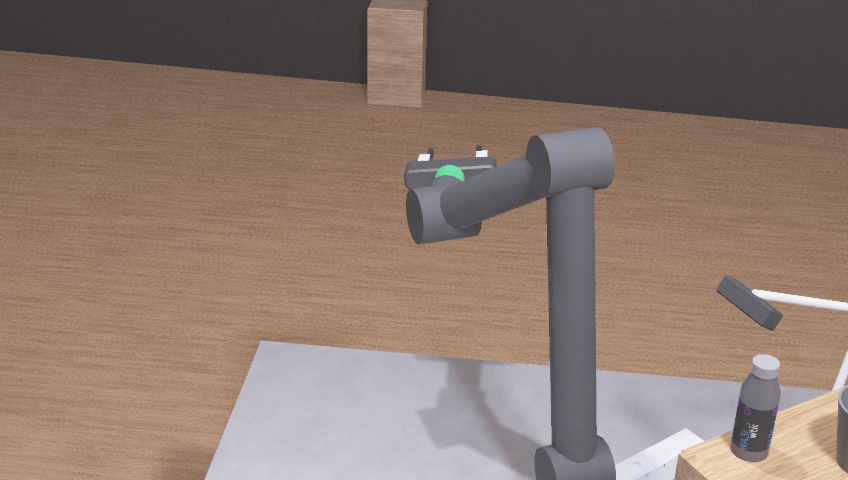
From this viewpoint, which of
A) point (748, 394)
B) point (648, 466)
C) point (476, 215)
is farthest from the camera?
point (648, 466)

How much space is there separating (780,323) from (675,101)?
1402 mm

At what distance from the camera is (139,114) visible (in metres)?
4.592

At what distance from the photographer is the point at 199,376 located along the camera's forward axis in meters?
3.228

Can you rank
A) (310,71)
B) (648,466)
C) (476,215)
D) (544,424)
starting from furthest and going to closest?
(310,71) > (544,424) > (648,466) > (476,215)

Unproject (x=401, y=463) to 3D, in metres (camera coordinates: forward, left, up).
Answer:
(1.909, 0.034, -0.338)

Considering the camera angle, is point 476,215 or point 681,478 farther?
point 476,215

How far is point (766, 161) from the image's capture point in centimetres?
437.2

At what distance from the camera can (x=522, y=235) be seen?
3.890 metres

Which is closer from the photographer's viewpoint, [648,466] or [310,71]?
[648,466]

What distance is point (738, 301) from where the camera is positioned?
1.579 meters

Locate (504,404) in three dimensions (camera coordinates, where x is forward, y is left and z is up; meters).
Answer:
(2.041, -0.130, -0.266)

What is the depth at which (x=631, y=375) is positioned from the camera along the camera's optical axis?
2117mm

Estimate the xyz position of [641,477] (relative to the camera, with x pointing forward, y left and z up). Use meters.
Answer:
(1.832, -0.315, -0.344)

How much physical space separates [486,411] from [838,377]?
55.5 centimetres

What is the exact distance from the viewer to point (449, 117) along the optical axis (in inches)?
182.24

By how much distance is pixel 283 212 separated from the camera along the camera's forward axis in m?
3.982

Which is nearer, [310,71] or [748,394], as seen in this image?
[748,394]

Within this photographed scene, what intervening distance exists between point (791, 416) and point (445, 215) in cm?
53.6

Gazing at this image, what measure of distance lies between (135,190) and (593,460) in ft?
8.769

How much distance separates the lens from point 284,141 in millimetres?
4425

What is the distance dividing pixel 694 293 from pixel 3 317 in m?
1.930

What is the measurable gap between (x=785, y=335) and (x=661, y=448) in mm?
1688
